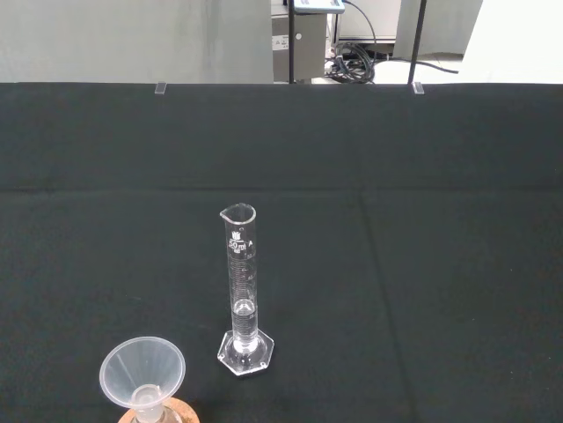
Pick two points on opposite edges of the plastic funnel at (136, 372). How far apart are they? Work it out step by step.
Real size ≈ 6.2 cm
Endpoints: (107, 357), (174, 392)
Size in the image = √((174 - 107)² + (392 - 357)²) = 76 px
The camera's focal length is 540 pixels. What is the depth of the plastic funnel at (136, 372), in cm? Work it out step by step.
Depth = focal length × real size / size in the image = 540 × 6.2 / 76 = 44.1 cm
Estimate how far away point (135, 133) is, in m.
0.91
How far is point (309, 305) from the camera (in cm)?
63.4
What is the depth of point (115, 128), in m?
0.92
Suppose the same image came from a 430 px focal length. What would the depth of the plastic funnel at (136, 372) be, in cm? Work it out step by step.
Depth = focal length × real size / size in the image = 430 × 6.2 / 76 = 35.1 cm
